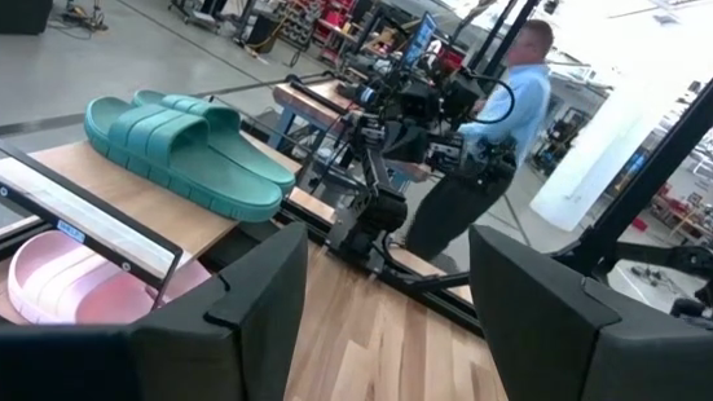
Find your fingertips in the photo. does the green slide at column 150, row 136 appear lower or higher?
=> Higher
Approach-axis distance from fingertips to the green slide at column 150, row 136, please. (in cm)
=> 35.3 cm
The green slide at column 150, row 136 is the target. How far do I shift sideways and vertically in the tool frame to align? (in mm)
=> Left 241 mm, down 67 mm
